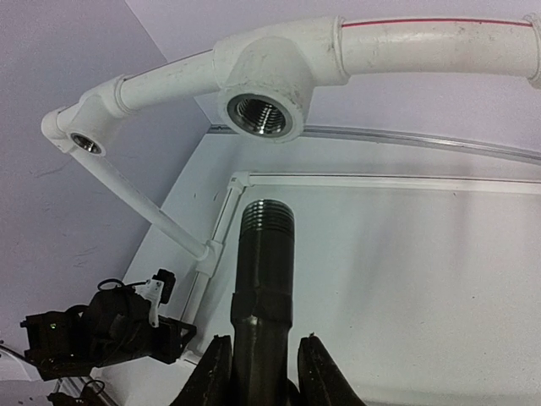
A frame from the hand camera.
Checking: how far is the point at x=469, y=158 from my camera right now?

0.460 m

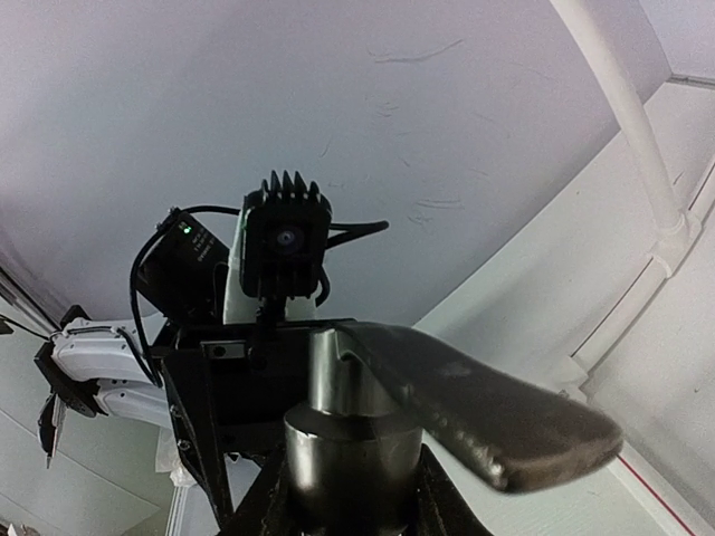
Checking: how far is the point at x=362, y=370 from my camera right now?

0.067 m

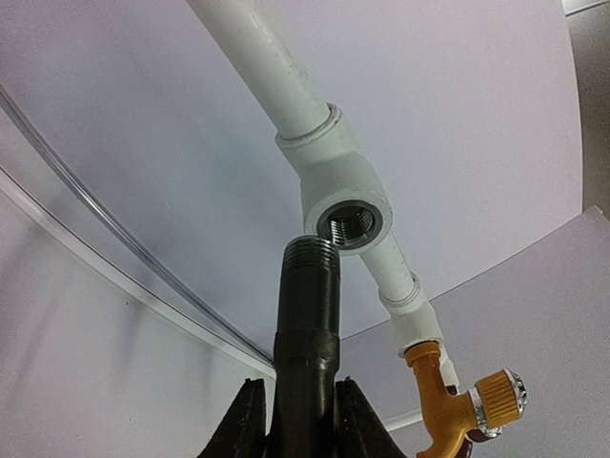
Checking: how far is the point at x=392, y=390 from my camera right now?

0.661 m

